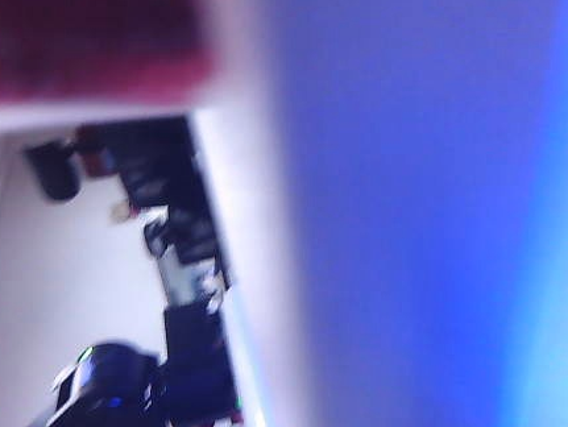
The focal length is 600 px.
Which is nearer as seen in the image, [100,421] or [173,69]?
[173,69]

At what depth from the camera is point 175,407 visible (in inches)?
19.81

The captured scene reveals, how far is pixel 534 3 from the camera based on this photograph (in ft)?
0.14

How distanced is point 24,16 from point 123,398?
0.47 metres

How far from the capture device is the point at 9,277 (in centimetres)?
521.0

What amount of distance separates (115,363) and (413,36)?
51.0 cm

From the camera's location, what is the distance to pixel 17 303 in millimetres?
4966

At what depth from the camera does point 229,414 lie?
20.28 inches

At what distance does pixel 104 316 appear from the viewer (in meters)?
4.78

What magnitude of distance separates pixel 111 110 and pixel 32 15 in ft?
0.04

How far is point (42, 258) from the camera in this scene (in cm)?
537.4

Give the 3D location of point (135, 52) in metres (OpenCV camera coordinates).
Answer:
(-0.014, -0.015, 0.059)

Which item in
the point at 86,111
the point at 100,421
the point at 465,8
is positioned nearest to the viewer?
the point at 465,8

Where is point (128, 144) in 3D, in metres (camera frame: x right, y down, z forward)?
(-0.550, -0.245, 2.191)

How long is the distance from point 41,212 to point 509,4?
6.31 meters

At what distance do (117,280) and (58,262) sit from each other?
24.04 inches

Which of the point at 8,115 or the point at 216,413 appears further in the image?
the point at 216,413

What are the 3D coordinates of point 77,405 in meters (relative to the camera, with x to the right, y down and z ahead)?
(-0.165, 0.154, 0.489)

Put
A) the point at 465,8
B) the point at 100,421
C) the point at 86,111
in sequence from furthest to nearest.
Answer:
the point at 100,421 > the point at 86,111 > the point at 465,8

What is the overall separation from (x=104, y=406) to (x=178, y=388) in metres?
0.06

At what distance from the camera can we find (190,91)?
0.206 ft

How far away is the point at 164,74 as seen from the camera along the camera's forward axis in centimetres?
6.1
